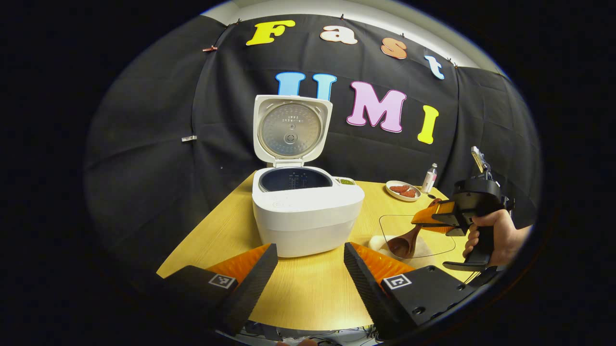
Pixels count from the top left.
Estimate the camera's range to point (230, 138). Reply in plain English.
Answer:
The depth is 31.1 in.
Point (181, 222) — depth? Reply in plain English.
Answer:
Point (181, 222) sits about 24.8 in away.
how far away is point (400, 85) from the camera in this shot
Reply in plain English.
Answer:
The depth is 25.0 in.
